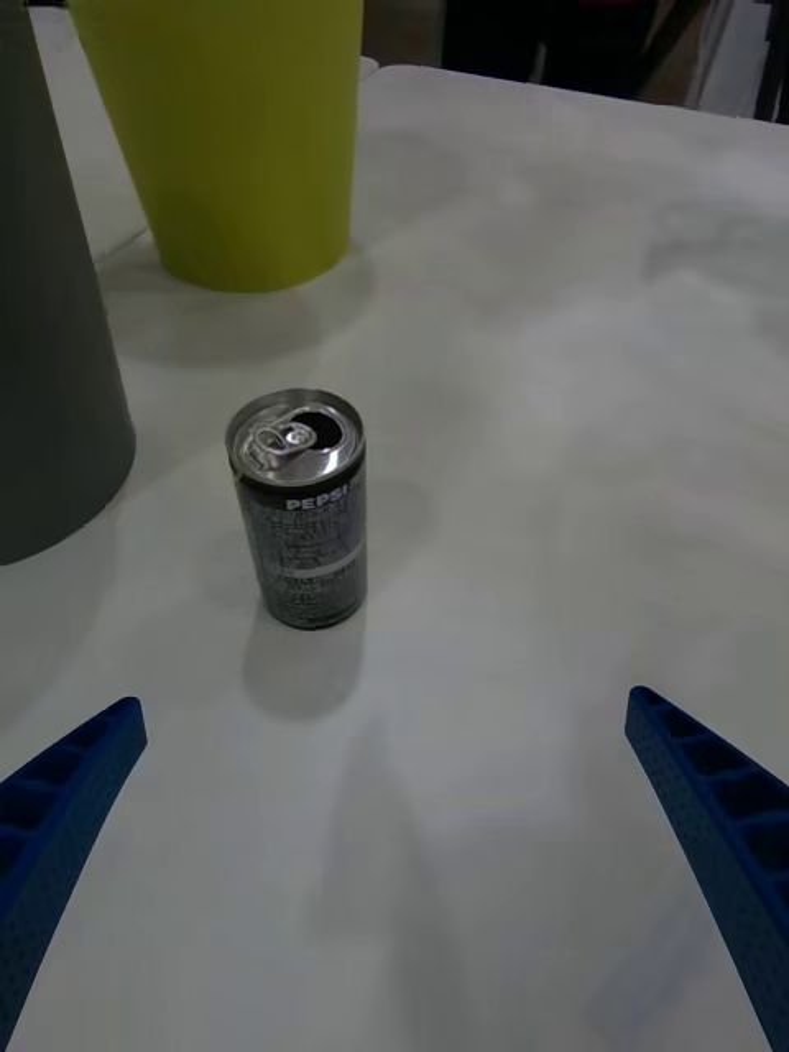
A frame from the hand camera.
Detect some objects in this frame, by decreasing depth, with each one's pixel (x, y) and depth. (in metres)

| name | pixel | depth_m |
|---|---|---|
| yellow-green cup | [234, 120] | 0.391 |
| dark gray cup | [68, 434] | 0.308 |

